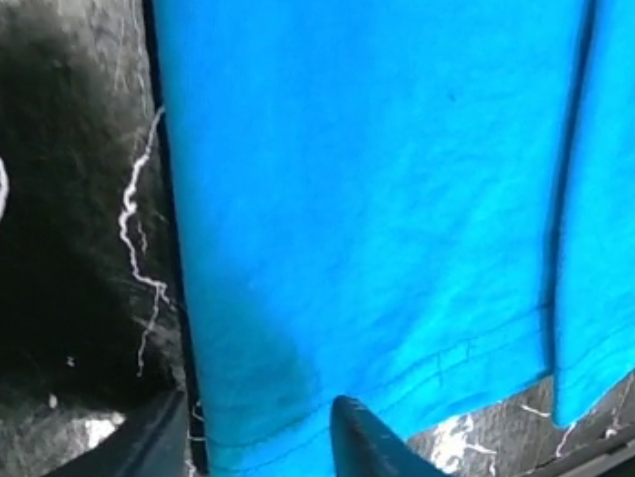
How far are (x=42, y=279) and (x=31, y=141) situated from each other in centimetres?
2.4

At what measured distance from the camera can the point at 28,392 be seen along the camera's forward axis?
0.127 metres

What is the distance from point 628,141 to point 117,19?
0.130m

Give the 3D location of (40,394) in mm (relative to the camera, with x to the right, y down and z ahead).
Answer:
(-52, 29, 128)

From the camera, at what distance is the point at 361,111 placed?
141 millimetres

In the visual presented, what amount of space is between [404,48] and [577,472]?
0.199 metres

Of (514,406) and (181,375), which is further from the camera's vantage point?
(514,406)

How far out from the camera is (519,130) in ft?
0.544

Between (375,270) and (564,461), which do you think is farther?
(564,461)

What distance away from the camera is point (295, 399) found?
156mm

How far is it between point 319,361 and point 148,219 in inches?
2.08

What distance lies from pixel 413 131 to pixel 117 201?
0.062 meters

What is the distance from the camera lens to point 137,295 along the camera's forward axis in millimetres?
131

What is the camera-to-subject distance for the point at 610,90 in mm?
173

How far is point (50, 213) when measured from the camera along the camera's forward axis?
11.6 cm

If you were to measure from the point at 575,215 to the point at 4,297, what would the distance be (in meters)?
0.135

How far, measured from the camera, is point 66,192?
0.117 meters

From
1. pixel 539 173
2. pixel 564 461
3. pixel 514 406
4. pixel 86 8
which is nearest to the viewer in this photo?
pixel 86 8

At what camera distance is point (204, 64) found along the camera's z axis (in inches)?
4.69

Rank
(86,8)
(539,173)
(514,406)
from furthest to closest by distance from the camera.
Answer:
(514,406) > (539,173) > (86,8)

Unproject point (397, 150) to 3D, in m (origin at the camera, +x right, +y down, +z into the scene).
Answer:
(0.016, -0.017, 0.149)

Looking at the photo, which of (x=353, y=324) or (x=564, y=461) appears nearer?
(x=353, y=324)

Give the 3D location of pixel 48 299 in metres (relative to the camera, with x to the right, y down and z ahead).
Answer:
(-0.048, 0.011, 0.122)
